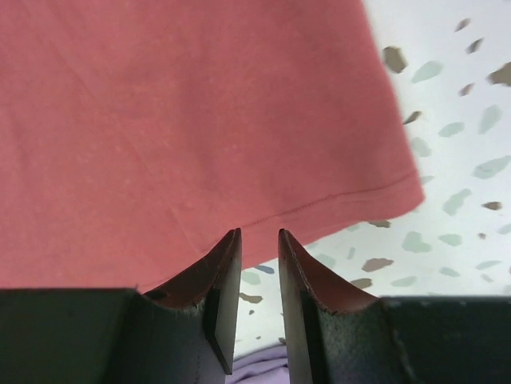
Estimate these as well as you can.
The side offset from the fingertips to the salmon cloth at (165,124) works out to 5.1 centimetres left.
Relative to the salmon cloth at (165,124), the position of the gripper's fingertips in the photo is lower.
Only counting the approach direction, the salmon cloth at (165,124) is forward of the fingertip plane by 5.6 centimetres.
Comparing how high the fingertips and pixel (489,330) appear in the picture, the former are higher.
